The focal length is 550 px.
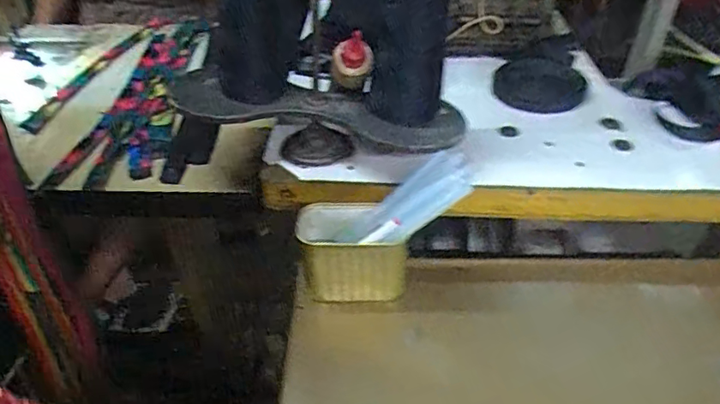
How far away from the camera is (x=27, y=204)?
638 millimetres

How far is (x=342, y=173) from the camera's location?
592 mm

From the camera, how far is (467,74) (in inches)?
28.05

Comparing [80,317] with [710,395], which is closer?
[710,395]

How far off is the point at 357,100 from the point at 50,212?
39.2 cm

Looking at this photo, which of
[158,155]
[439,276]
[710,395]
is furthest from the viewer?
[158,155]

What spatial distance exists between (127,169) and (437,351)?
0.409 meters

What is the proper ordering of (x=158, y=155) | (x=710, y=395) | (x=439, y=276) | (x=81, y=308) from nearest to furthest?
1. (x=710, y=395)
2. (x=439, y=276)
3. (x=158, y=155)
4. (x=81, y=308)

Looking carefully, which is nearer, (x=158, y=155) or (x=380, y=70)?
(x=380, y=70)

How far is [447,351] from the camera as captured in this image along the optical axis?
0.532 metres

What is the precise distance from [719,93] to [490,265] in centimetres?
34.3

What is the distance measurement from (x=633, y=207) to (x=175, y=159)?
520mm

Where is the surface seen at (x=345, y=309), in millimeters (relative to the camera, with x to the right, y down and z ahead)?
(-15, 104, 531)

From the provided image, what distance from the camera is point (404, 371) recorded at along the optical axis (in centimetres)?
53.9

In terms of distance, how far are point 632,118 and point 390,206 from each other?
0.346 metres

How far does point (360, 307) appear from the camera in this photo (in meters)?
0.531

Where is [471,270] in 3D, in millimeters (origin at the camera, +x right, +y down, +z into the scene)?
(114, 70, 565)

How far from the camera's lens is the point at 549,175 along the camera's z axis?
0.578 metres

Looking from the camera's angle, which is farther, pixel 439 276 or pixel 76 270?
pixel 76 270

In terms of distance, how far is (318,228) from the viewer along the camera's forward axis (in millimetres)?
527

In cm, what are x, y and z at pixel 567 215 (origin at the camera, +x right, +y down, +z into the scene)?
(21.6, 1.4, 57.4)

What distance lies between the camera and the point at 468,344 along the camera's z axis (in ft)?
1.734

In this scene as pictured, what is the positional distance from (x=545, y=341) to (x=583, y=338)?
34 mm
